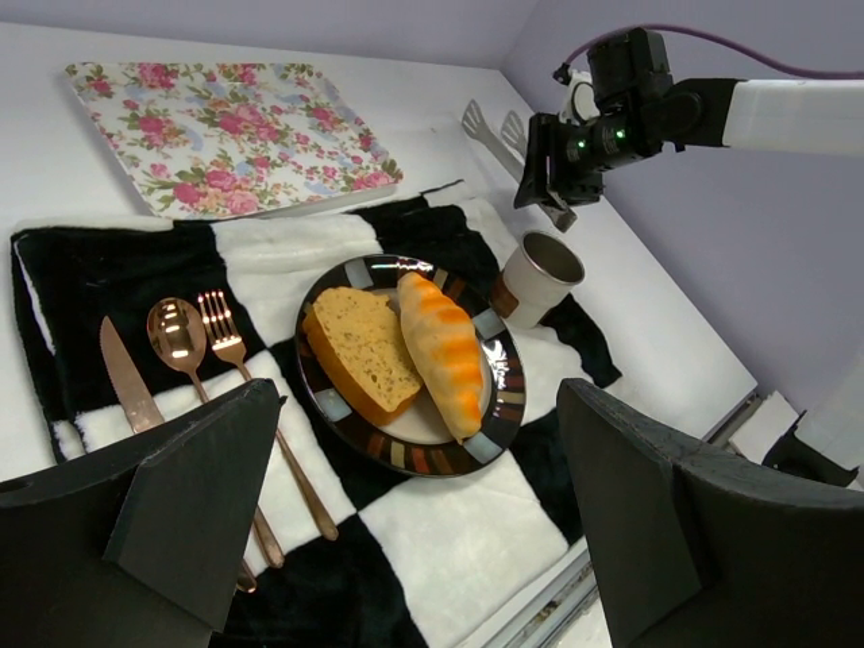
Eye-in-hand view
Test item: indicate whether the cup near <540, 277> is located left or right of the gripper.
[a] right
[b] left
a
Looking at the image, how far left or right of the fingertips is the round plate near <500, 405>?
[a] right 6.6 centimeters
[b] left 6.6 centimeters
a
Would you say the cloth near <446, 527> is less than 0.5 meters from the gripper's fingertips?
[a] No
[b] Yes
b
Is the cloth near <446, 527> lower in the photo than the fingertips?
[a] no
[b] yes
b
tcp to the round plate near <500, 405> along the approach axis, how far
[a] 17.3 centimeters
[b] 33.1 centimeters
a
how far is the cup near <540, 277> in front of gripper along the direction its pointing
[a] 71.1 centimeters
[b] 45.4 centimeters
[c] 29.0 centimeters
c
